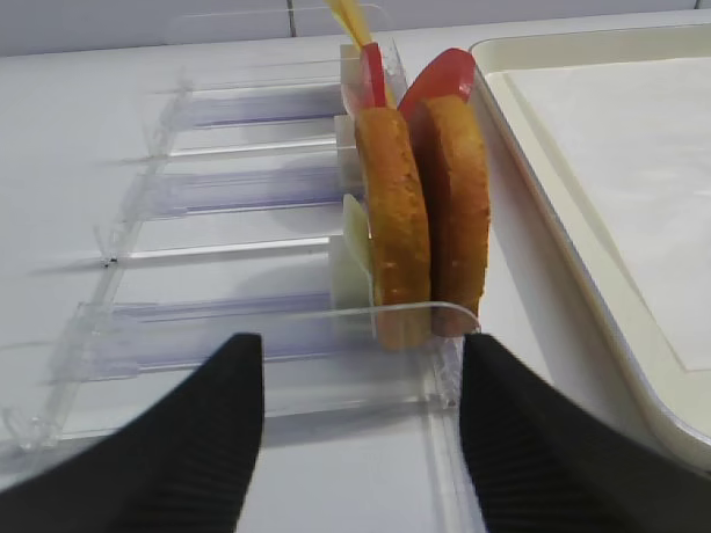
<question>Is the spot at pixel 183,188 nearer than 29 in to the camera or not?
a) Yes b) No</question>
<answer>a)</answer>
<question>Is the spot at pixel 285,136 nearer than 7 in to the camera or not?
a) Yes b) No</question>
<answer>b)</answer>
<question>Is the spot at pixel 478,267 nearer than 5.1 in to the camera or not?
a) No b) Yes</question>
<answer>a)</answer>
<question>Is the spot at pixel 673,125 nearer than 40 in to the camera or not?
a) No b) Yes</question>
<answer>b)</answer>
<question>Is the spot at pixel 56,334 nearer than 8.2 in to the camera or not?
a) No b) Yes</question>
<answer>a)</answer>
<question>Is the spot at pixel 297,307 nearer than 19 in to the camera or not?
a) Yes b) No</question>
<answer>a)</answer>
